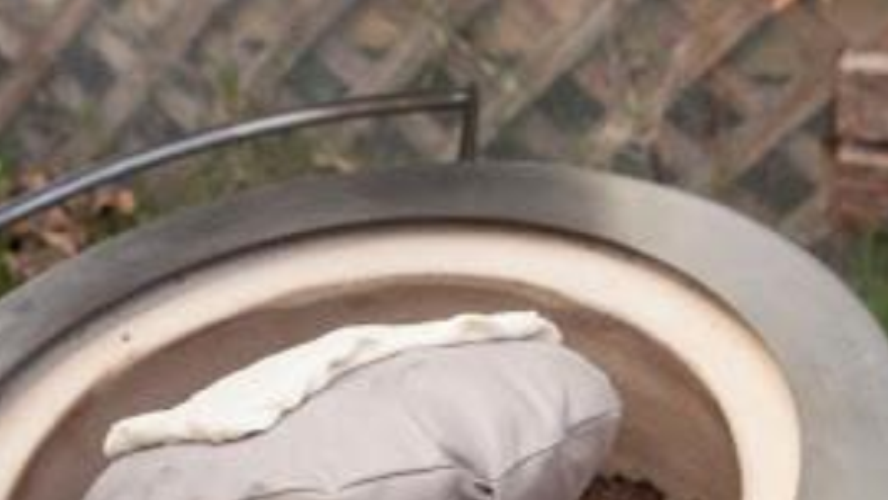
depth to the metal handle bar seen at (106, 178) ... 151 cm
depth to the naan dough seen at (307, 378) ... 128 cm
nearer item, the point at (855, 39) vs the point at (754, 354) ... the point at (754, 354)
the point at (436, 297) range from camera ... 144 cm
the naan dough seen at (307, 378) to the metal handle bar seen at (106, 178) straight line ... 27 cm
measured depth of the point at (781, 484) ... 124 cm
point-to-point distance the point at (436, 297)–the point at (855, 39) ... 58 cm
